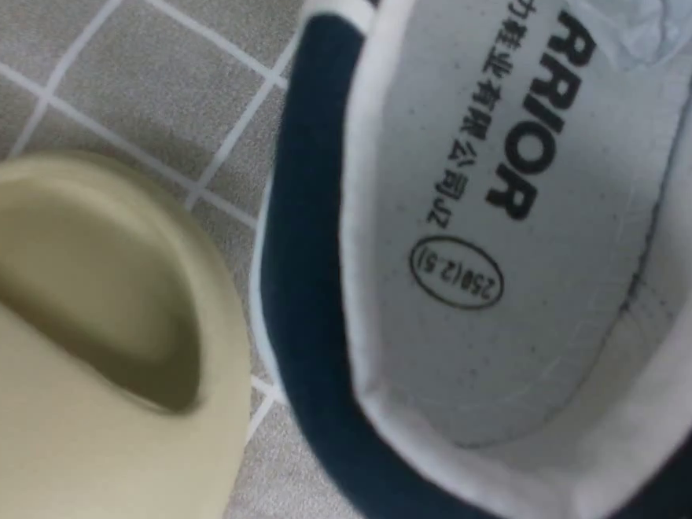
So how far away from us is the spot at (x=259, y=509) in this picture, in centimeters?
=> 22 cm
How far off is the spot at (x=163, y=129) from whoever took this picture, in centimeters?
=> 22 cm
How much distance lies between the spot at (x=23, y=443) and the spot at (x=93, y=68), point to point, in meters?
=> 0.11 m
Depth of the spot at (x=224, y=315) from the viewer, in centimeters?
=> 20 cm
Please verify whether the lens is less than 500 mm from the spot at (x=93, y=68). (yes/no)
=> yes
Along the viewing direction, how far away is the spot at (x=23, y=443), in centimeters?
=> 16 cm
